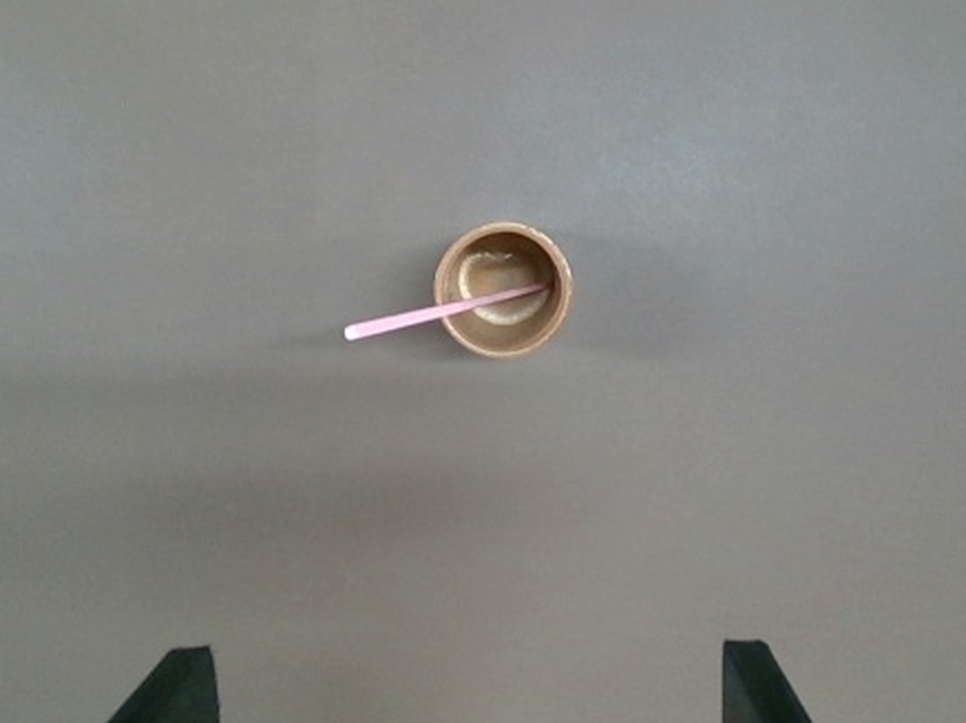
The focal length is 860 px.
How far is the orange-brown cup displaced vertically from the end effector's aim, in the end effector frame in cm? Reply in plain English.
In the gripper's frame, the orange-brown cup sits relative to its pointing line, up or down, at 7 cm up.
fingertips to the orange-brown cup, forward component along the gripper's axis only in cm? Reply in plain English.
For the fingertips to be even with the orange-brown cup, the arm must advance 43 cm.
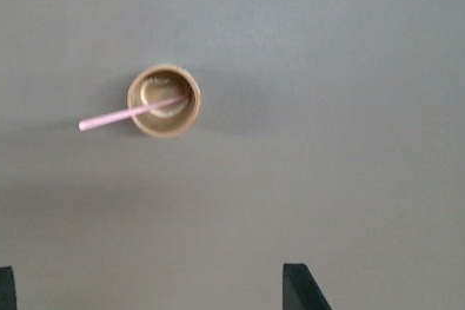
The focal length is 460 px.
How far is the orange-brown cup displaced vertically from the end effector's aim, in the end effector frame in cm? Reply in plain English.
In the gripper's frame, the orange-brown cup sits relative to its pointing line, up or down, at 4 cm up.
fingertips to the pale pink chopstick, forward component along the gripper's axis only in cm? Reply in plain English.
For the fingertips to be even with the pale pink chopstick, the arm must advance 42 cm.
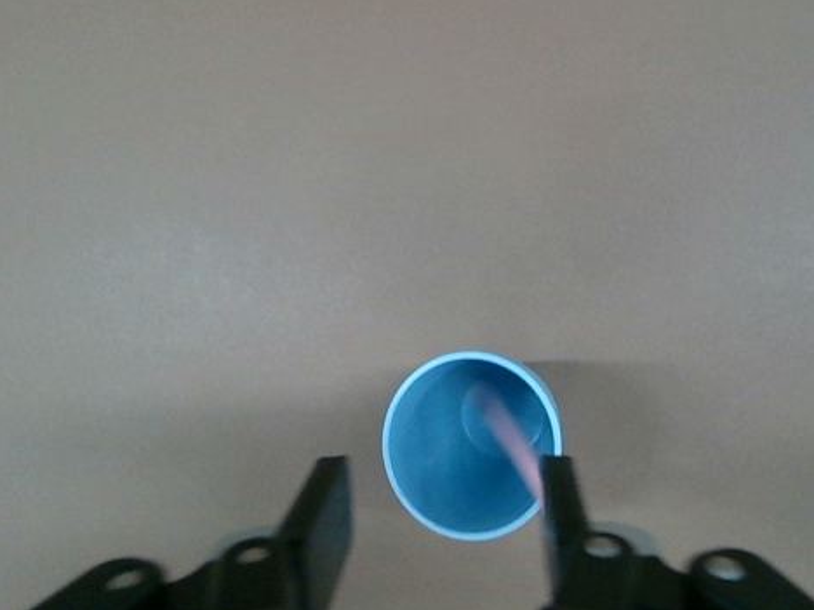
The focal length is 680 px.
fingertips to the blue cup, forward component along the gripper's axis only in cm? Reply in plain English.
For the fingertips to be even with the blue cup, the arm must advance 17 cm.
